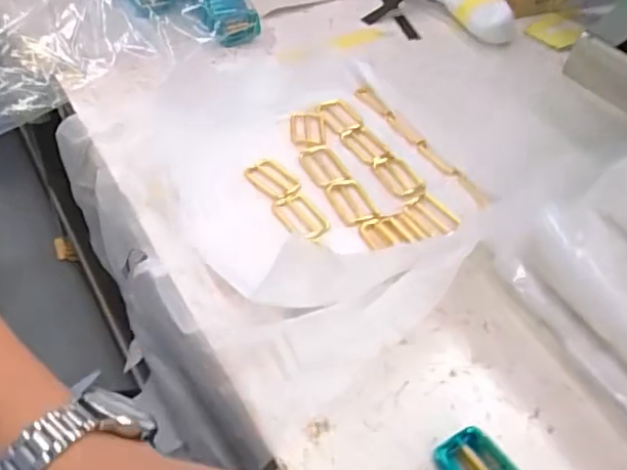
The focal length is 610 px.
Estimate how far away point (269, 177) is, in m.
0.50
